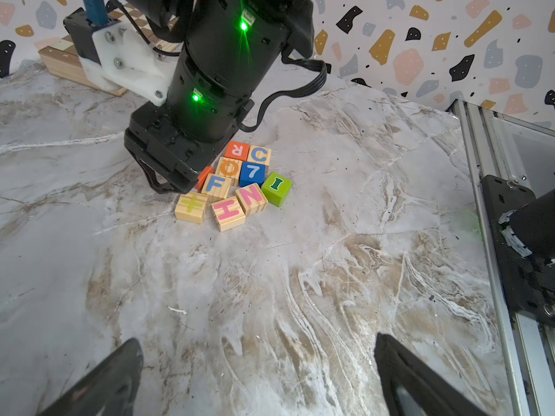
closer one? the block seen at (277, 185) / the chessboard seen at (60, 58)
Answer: the block
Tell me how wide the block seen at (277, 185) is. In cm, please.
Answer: 3.1 cm
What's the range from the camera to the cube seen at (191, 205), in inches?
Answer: 10.1 in
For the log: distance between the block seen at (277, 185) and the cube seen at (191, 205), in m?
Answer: 0.101 m
